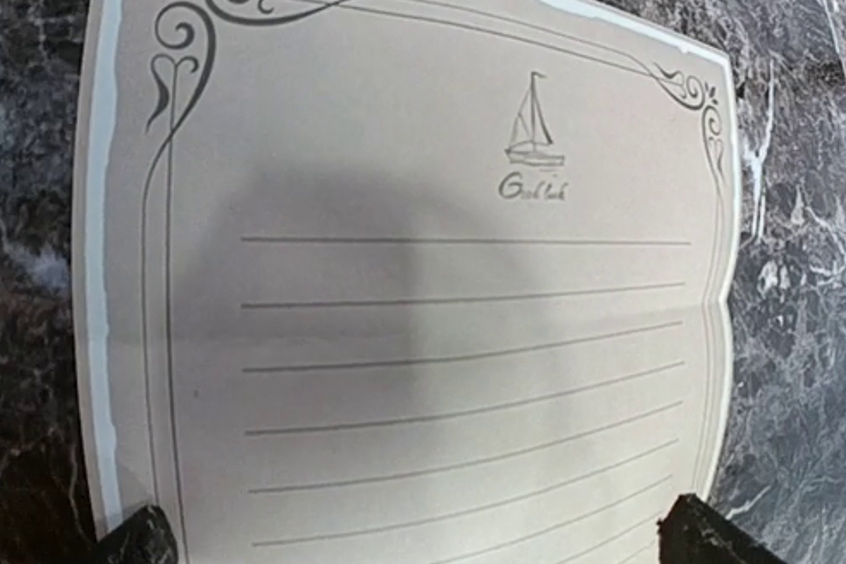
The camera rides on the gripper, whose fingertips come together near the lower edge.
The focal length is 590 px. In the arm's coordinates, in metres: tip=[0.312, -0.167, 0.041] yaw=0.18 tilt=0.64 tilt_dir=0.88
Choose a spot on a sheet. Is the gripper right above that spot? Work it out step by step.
Sheet: at (408, 193)
Where the gripper would land: (355, 484)
Offset right in the image ~ 0.013 m
Offset up in the image ~ 0.061 m
Image right, in the arm's axes = (cos(yaw), sin(yaw)) = (cos(0.18), sin(0.18)) = (0.984, 0.179)
Image up, in the arm's axes = (-sin(yaw), cos(yaw)) = (-0.179, 0.984)
Move = offset right * image right + offset up * image up = 0.013 * (0.984, 0.179) + 0.061 * (-0.179, 0.984) = (0.002, 0.062) m
New position = tip + move = (0.312, -0.167) + (0.002, 0.062) = (0.314, -0.105) m
Distance to move = sqrt(0.002**2 + 0.062**2) = 0.062 m
Lined up (within 0.02 m)? 0.062 >= 0.02, so no
